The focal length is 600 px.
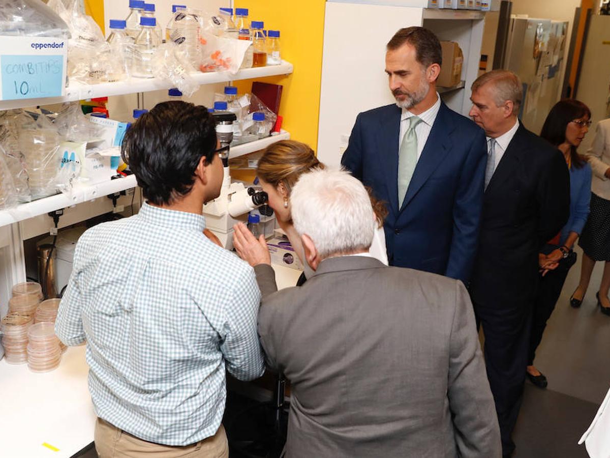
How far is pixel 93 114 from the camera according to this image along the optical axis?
215cm

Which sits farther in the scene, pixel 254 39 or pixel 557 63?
pixel 557 63

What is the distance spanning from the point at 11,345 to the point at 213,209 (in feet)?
3.02

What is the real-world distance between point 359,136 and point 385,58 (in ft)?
1.19

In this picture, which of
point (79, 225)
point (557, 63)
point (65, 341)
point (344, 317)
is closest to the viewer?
point (344, 317)

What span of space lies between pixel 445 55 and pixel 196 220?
2.09 meters

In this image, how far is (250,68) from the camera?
8.86ft

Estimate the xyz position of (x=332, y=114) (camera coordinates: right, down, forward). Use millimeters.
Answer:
(141, -583, 3052)

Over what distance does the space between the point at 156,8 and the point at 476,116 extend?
4.88 ft

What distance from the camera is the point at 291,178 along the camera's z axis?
2050 millimetres

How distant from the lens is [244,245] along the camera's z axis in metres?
1.98

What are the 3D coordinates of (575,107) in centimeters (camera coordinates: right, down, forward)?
(150, -67, 333)

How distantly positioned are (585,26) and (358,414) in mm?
7436

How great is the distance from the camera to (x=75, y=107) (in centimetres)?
205

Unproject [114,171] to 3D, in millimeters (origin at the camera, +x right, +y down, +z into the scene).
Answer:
(-664, -201, 2080)

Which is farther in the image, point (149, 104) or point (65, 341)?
point (149, 104)

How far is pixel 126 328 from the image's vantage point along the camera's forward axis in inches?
54.5

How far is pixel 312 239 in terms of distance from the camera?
4.56 feet

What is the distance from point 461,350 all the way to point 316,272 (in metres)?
0.37

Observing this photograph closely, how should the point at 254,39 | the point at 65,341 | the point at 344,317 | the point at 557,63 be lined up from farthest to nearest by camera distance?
the point at 557,63
the point at 254,39
the point at 65,341
the point at 344,317

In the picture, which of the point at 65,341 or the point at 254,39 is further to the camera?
the point at 254,39

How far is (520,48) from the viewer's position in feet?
15.6

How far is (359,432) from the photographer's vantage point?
1.36m
